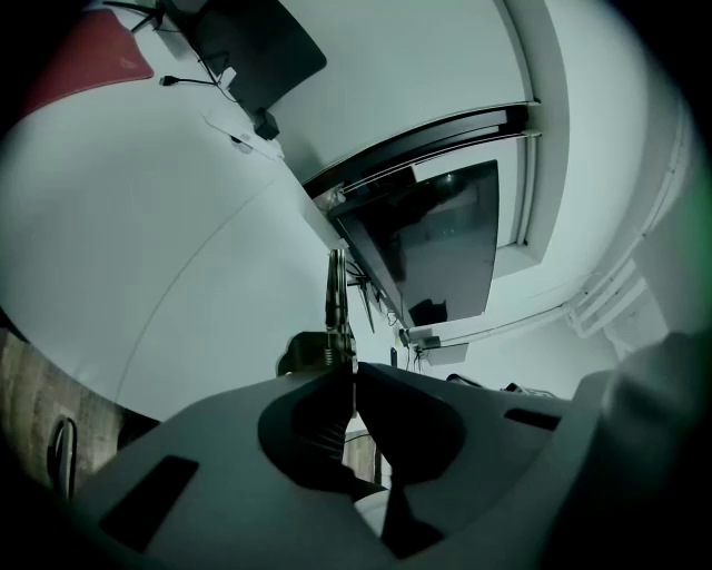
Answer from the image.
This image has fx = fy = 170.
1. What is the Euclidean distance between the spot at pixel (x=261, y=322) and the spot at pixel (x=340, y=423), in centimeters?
About 22.2 cm apart.
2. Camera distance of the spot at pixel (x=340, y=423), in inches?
3.3 in from the camera.
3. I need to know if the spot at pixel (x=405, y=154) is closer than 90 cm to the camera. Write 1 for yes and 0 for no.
1
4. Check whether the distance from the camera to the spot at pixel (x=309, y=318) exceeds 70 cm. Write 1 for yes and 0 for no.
0
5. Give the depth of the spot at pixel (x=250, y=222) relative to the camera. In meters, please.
I'd say 0.277 m.
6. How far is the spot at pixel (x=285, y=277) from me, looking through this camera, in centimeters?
32.8 cm.
